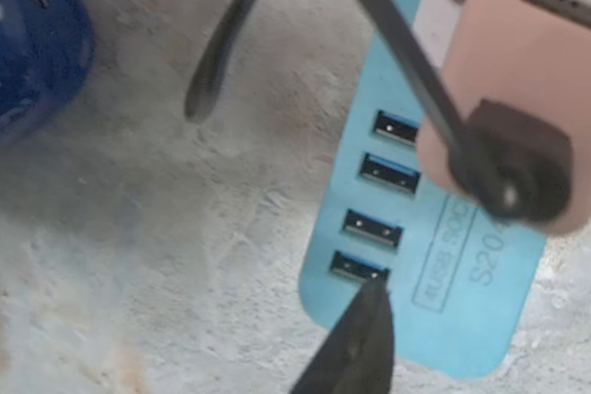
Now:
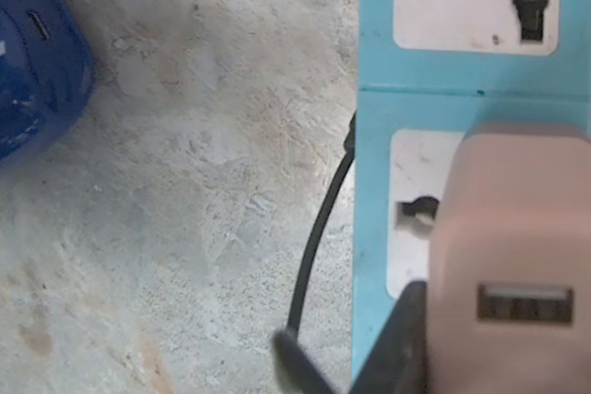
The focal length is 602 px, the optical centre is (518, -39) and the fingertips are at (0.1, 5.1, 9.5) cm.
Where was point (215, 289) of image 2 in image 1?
[216, 295]
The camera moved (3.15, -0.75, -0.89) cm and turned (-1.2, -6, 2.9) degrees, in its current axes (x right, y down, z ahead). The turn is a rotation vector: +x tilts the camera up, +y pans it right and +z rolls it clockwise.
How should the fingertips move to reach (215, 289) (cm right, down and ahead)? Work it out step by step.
Same point in image 1: (216, 295)
Lens distortion: small
Corrected for the turn = (216, 295) rotated by (1.2, 6, -2.9) degrees = (310, 277)
Parallax in x = 310 − 215 = 95 px
Pixels from centre = 310 − 518 = -208 px
Depth = (focal length × move right − pixels from centre × move ahead) / parallax = (602 × 3.15 − (-208) × (-0.89)) / 95 = (1896.3 − 185.12) / 95 = 1711.18 / 95 = 18.0 cm
Right of the camera ≈ -9.0 cm
Down from the camera ≈ 9.1 cm
Offset = (right, down, depth) − fingertips = (-9.0, 9.1, 18.0) − (0.1, 5.1, 9.5) = (-9.1, 4.0, 8.5) cm
Would the fingertips close on that exact spot? no
